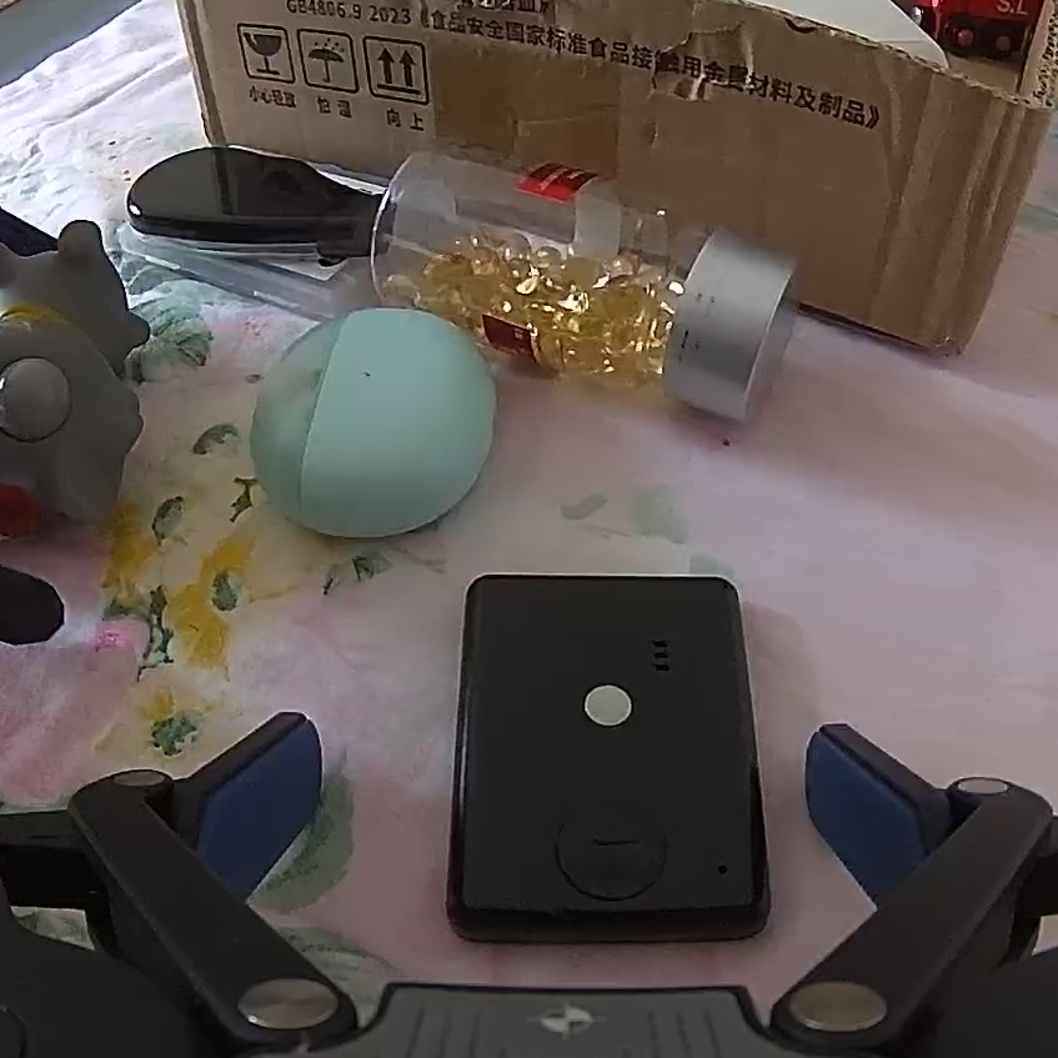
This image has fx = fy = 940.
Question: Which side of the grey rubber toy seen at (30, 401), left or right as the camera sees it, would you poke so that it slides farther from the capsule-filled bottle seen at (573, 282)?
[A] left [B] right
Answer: B

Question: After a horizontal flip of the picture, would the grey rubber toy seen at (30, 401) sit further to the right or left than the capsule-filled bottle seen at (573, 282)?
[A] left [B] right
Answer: B

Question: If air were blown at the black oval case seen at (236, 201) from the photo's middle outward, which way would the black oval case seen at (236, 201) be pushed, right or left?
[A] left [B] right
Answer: A

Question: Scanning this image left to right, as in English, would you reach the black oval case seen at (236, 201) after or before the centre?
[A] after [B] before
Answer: B

